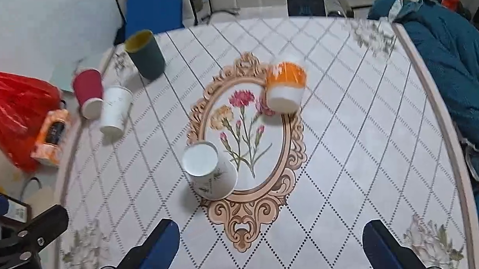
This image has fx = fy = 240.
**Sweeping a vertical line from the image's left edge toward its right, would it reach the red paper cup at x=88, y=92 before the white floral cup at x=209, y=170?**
yes

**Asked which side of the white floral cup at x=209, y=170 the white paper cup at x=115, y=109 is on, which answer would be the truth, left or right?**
left

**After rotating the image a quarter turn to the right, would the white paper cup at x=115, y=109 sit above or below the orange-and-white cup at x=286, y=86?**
above

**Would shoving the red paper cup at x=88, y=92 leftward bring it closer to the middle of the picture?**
no

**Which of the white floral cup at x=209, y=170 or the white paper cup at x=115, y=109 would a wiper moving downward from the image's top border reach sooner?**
the white paper cup

